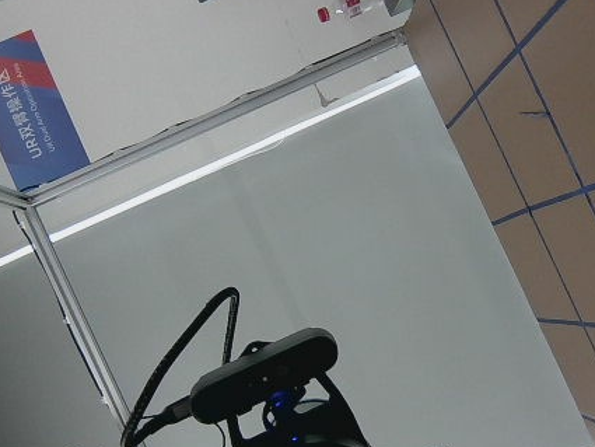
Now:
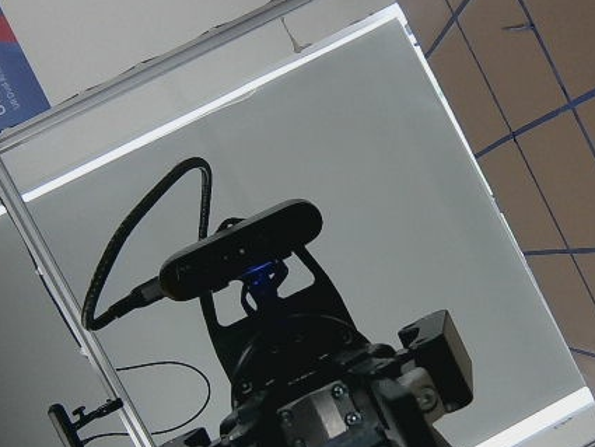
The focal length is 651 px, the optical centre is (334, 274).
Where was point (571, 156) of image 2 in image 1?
[585, 236]
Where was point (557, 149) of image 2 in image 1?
[571, 228]
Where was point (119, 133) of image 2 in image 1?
[149, 178]
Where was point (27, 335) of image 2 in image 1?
[49, 371]
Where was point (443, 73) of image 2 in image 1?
[463, 145]
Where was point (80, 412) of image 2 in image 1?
out of view
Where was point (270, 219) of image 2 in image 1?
[292, 355]
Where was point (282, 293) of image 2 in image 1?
[299, 410]
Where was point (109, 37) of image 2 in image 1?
[144, 86]
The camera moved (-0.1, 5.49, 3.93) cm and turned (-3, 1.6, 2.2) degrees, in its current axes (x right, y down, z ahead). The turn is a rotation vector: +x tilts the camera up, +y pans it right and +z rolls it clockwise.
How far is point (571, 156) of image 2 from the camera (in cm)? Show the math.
Same point in image 1: (585, 236)
Lens distortion: small
Without the rotation = (585, 236) rotated by (3, -1.6, -2.2) degrees = (563, 193)
Shift in y = 193 − 156 = 37 px
Pixels from centre = 193 − 274 = -81 px
Depth = (focal length × move down − pixels from centre × move ahead) / shift = (651 × 5.49 − (-81) × 3.93) / 37 = (3573.99 − (-318.33)) / 37 = 3892.32 / 37 = 105.2 cm
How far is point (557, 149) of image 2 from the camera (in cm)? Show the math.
Same point in image 1: (571, 228)
Lens distortion: small
Without the rotation = (571, 228) rotated by (3, -1.6, -2.2) degrees = (549, 186)
Shift in y = 186 − 149 = 37 px
Pixels from centre = 186 − 274 = -88 px
Depth = (focal length × move down − pixels from centre × move ahead) / shift = (651 × 5.49 − (-88) × 3.93) / 37 = (3573.99 − (-345.84)) / 37 = 3919.83 / 37 = 105.9 cm
